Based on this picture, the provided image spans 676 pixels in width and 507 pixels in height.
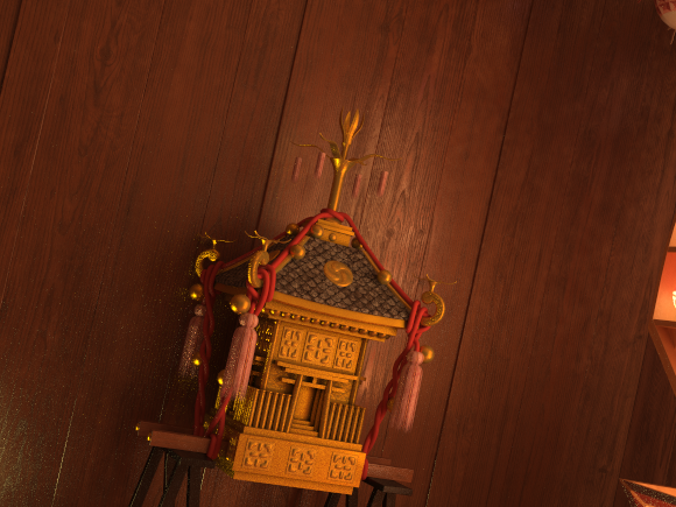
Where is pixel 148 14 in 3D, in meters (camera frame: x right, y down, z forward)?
(-0.56, -0.71, 3.22)

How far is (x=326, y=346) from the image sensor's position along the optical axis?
2.96 m

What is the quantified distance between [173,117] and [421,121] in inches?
33.2

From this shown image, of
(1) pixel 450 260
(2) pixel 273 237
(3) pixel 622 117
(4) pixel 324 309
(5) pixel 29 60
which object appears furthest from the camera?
(3) pixel 622 117

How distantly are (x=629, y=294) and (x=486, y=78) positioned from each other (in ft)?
3.30

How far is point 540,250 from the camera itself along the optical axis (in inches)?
147

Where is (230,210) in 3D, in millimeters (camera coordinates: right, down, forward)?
(-335, -133, 3314)

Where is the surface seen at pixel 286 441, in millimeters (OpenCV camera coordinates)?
(-143, 520, 2859)

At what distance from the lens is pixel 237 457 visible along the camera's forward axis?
9.22 feet

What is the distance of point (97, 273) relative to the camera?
317 centimetres

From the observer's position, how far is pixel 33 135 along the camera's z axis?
10.2ft

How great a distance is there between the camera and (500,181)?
3.66 meters

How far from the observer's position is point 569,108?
3772mm

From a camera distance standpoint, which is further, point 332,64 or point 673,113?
point 673,113

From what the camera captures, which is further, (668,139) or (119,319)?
(668,139)

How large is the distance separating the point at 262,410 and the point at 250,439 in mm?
89

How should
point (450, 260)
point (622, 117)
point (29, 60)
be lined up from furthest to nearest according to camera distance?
point (622, 117) > point (450, 260) > point (29, 60)

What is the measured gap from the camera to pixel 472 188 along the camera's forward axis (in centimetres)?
363

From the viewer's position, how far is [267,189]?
3.35m

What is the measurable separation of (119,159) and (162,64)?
0.32m

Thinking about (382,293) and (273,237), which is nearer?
(382,293)

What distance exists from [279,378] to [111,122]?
93 cm

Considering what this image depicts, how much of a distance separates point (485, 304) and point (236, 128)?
1.07 meters
